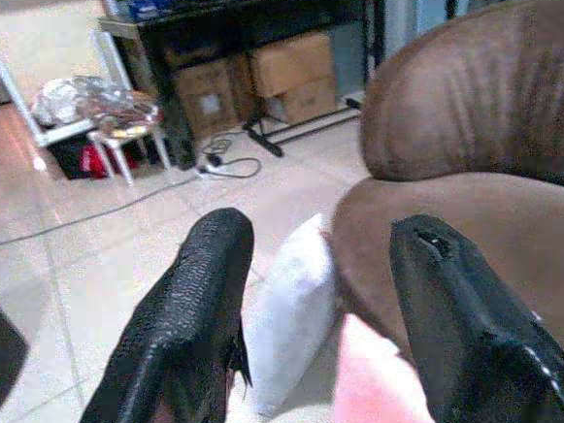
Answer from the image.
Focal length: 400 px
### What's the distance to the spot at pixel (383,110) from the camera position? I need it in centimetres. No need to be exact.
Roughly 85cm

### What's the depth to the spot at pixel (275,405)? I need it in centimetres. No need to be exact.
Roughly 87cm

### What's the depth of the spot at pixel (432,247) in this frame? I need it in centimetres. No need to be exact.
Roughly 8cm

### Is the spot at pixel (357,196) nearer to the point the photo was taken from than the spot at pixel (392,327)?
Nope

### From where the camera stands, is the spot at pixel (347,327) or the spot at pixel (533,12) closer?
The spot at pixel (347,327)

